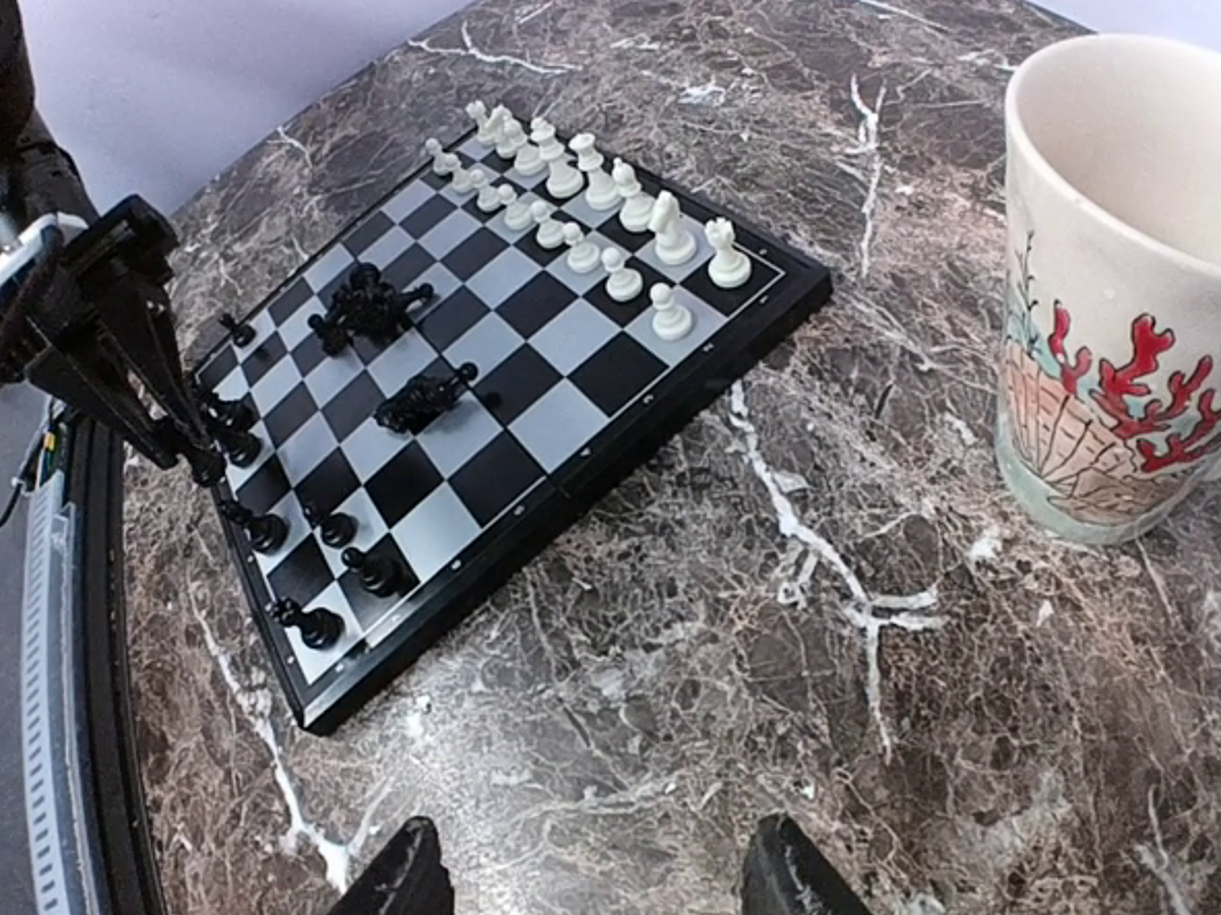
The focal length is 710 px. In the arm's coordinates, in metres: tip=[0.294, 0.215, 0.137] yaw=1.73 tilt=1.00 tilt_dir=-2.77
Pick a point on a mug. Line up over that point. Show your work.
Mug: pixel (1131, 306)
Going straight down, the gripper lands at: (728, 853)
Error right in the picture ~ 0.110 m
Error up in the picture ~ 0.084 m
Picture right, in the arm's axes = (cos(yaw), sin(yaw)) = (cos(1.73), sin(1.73)) = (-0.159, 0.987)
Picture up, in the arm's axes = (-sin(yaw), cos(yaw)) = (-0.987, -0.159)
Move = error right * picture right + error up * picture up = 0.110 * (-0.159, 0.987) + 0.084 * (-0.987, -0.159) = (-0.100, 0.095) m
Target = tip + move = (0.294, 0.215) + (-0.100, 0.095) = (0.194, 0.310) m
Distance to move = sqrt((-0.100)**2 + 0.095**2) = 0.138 m
Lined up to begin with (within 0.02 m)? 0.138 >= 0.02, so no
